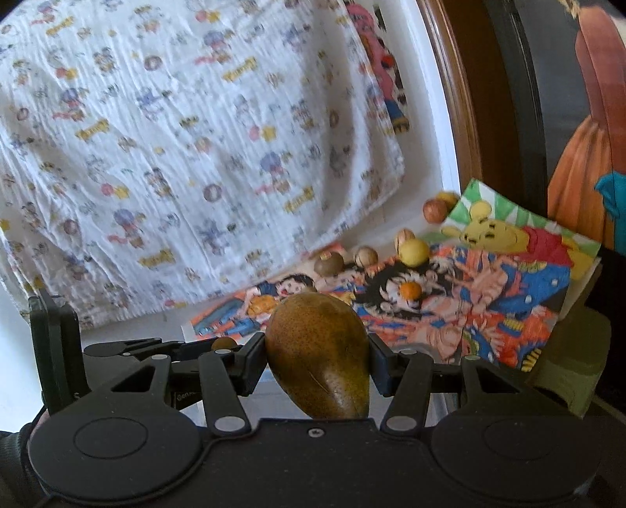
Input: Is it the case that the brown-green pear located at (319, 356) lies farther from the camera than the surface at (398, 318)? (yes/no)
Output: no
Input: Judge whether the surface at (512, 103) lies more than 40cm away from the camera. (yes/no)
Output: yes
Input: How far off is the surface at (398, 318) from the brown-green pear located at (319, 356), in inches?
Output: Best guess: 14.3in.
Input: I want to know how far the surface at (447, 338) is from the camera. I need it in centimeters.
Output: I'd say 37.8cm.
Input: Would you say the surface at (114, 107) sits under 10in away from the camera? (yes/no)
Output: no
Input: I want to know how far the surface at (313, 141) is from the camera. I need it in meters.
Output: Somewhere near 0.542m.
